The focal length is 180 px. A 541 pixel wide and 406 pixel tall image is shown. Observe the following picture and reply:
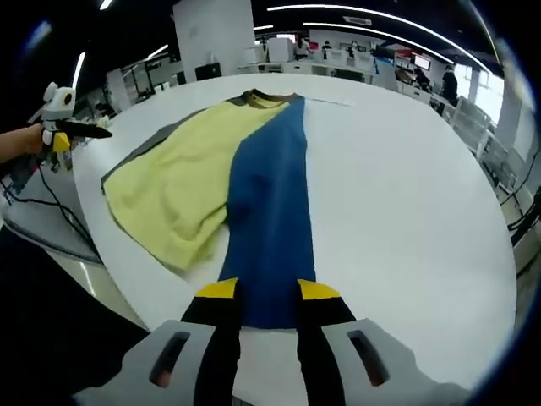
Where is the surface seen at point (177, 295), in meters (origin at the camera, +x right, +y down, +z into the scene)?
(-0.073, 0.075, 0.116)

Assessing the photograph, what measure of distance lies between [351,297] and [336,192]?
109mm

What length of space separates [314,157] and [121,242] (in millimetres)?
269

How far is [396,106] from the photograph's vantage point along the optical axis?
0.44 meters

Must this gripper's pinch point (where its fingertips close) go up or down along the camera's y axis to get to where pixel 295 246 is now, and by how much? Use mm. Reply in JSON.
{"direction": "up", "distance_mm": 21}

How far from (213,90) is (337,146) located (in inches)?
28.16

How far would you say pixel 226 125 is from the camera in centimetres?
30.9

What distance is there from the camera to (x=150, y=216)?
174 millimetres

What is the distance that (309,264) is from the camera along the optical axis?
0.13 m

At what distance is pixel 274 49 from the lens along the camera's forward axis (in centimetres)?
177.5

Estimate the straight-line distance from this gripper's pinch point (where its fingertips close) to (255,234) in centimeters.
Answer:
3.8

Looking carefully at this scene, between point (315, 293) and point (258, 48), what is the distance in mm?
2910

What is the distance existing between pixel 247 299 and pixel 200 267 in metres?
0.05

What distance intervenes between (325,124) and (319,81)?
21.53 inches

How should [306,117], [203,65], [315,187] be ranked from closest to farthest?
[315,187] → [306,117] → [203,65]

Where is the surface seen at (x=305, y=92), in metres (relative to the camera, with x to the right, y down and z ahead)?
(0.122, -0.357, 0.495)

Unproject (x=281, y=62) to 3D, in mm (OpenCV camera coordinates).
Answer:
(188, -1909, 1883)

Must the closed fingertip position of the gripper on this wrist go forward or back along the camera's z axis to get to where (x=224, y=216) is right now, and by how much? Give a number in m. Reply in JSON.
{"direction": "forward", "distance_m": 0.035}

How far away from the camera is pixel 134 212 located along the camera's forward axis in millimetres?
181

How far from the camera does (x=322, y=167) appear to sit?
21.3cm

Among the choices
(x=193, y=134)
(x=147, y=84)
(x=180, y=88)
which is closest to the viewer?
(x=193, y=134)

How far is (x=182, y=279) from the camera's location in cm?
12.6

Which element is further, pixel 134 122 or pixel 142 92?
pixel 142 92

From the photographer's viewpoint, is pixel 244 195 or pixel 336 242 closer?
pixel 336 242

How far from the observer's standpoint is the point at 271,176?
174mm

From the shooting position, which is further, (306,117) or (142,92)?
(142,92)

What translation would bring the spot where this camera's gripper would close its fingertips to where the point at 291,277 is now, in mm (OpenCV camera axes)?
(5, -3, -11)
